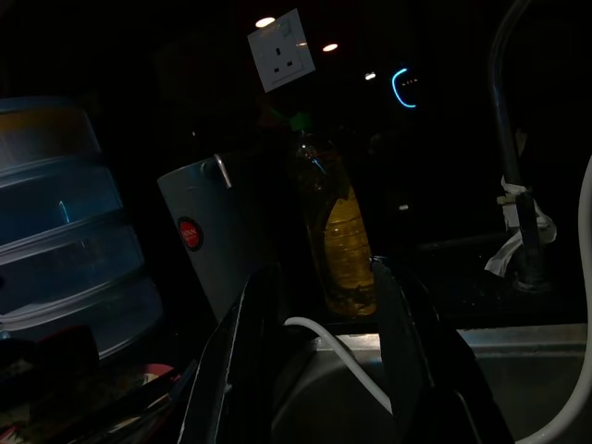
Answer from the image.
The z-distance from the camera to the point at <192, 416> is 6 centimetres.
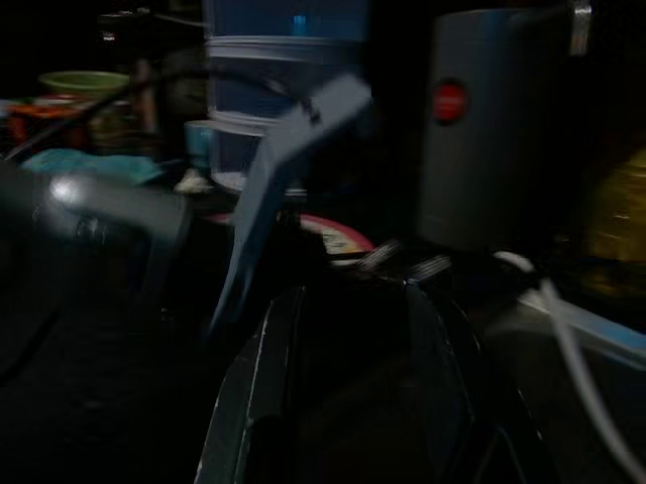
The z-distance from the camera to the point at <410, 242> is 47 centimetres.
